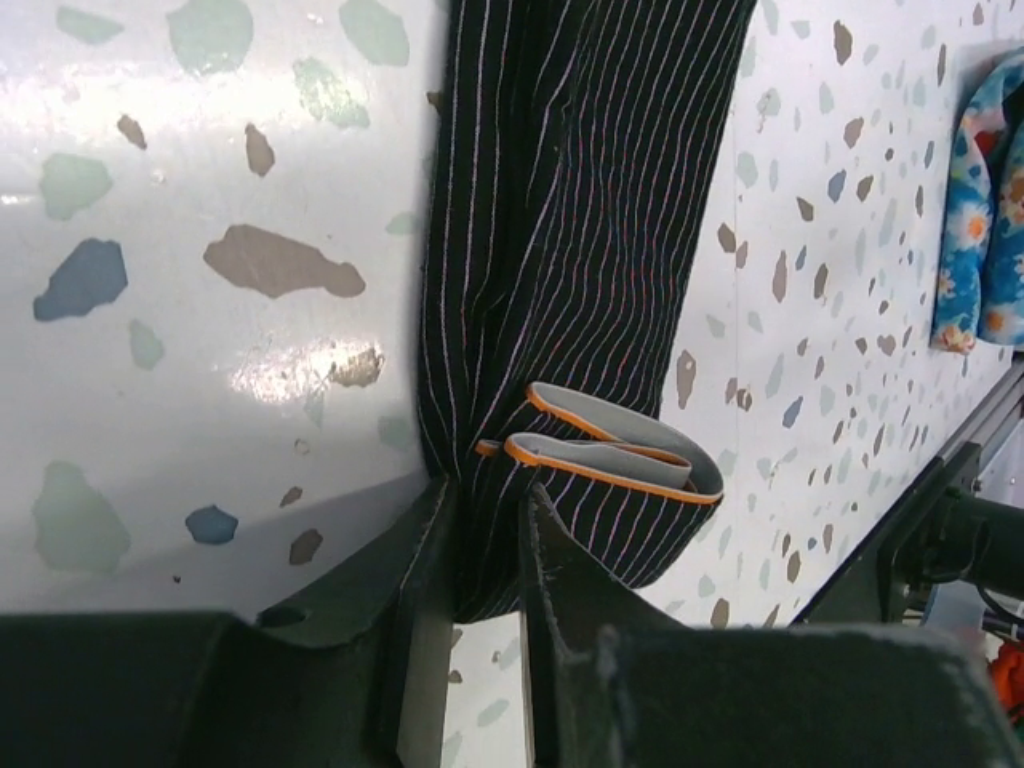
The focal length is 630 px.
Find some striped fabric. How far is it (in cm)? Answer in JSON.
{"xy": [584, 108], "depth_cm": 15.6}
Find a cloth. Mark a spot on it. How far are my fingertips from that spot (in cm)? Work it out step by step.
Where the fingertips would meet: at (487, 492), depth ≈ 14.8 cm
Cloth: at (980, 295), depth ≈ 39.2 cm
Forward = object depth − fingertip depth = 39.2 − 14.8 = 24.4 cm
Right of the fingertips ≈ 29.9 cm
Down from the fingertips ≈ -8.4 cm
Straight-line distance = √(forward² + right² + down²) = √(24.4² + 29.9² + (-8.4)²) = 39.5 cm
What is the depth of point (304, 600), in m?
0.078
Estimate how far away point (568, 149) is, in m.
0.153
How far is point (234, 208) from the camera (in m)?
0.112
